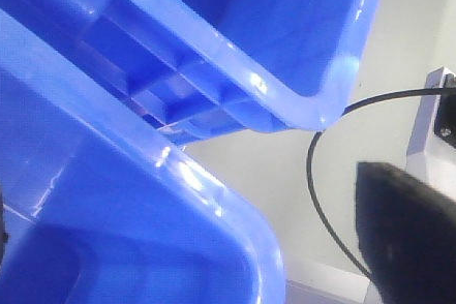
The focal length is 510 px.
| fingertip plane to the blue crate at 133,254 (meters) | 0.112 |
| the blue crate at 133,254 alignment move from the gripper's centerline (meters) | left by 0.020, down by 0.097 |
